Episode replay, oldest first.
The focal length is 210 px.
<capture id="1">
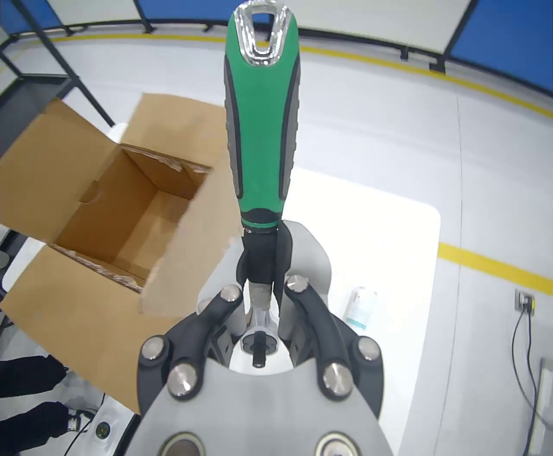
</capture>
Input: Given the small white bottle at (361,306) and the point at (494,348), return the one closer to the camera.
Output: The small white bottle at (361,306).
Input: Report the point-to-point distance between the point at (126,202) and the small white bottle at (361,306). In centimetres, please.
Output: 53.5 centimetres.
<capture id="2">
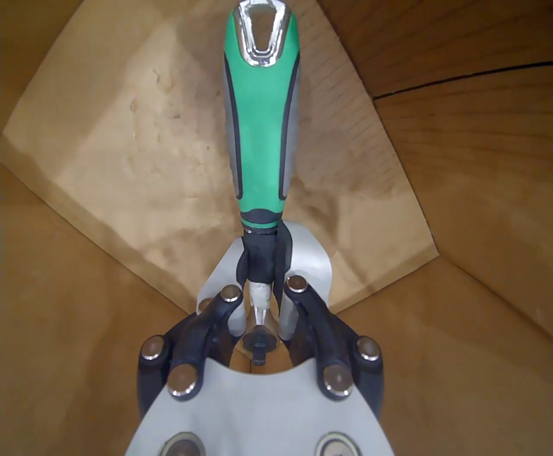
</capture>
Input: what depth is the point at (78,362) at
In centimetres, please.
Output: 11.2 centimetres.
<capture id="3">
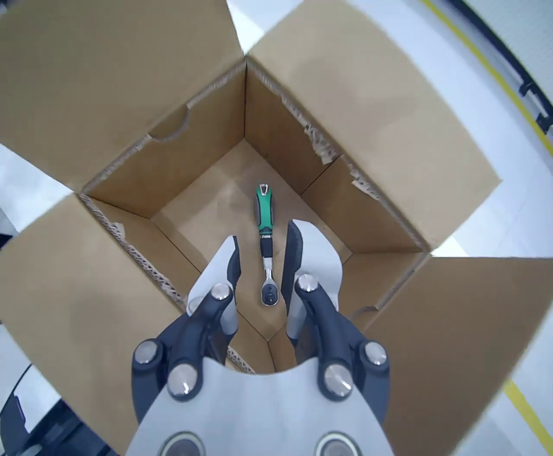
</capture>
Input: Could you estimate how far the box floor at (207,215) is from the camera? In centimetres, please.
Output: 35.1 centimetres.
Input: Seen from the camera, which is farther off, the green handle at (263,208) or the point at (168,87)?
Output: The green handle at (263,208).
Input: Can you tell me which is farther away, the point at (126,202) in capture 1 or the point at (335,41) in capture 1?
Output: The point at (335,41) in capture 1.
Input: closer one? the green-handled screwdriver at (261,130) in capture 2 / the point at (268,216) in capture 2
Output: The green-handled screwdriver at (261,130) in capture 2.
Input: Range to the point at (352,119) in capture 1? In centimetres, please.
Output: 152.7 centimetres.
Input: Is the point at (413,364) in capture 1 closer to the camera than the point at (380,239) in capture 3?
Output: No.
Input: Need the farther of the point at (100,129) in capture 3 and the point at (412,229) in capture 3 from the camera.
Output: The point at (412,229) in capture 3.
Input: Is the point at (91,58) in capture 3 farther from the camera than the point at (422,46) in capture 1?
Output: No.
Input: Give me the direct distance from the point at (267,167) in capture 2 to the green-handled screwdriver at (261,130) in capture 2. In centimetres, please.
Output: 1.5 centimetres.
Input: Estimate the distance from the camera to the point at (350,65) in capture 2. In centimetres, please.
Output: 12.0 centimetres.
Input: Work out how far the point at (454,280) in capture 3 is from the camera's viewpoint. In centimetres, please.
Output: 19.3 centimetres.
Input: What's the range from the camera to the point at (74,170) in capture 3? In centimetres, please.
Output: 17.4 centimetres.
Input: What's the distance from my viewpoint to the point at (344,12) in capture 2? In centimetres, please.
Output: 9.5 centimetres.
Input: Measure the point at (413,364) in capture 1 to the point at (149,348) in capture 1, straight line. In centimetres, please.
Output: 47.7 centimetres.
